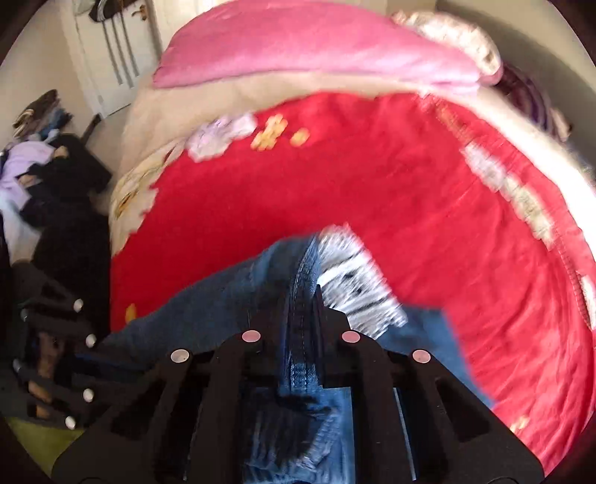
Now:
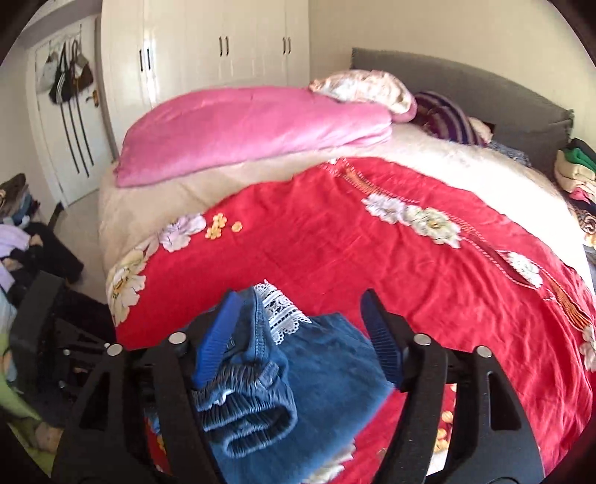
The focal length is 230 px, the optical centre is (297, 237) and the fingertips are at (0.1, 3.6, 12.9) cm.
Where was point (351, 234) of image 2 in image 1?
[455, 187]
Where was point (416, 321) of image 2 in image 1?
[511, 336]
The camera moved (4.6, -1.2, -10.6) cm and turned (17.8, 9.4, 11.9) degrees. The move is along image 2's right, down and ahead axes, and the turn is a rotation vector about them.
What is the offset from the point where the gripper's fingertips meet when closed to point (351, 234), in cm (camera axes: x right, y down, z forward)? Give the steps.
Same point in image 1: (455, 187)
Lens distortion: too large to triangulate
Depth ≈ 35.0 cm
Right of the camera ≈ 8.4 cm
Down from the camera ≈ -0.5 cm
From the fingertips = (right, down, depth) − fingertips = (8.4, -0.5, 35.0) − (0.1, 3.6, 12.9) = (8.3, -4.1, 22.1) cm
Between the fingers? no
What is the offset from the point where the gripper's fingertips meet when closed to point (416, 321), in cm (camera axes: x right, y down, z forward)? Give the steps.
Same point in image 1: (511, 336)
Lens distortion: too large to triangulate
Depth ≈ 23.4 cm
Right of the camera ≈ 14.2 cm
Down from the camera ≈ 10.0 cm
From the fingertips = (right, down, depth) − fingertips = (14.2, 10.0, 23.4) − (0.1, 3.6, 12.9) = (14.1, 6.4, 10.5) cm
Between the fingers? no
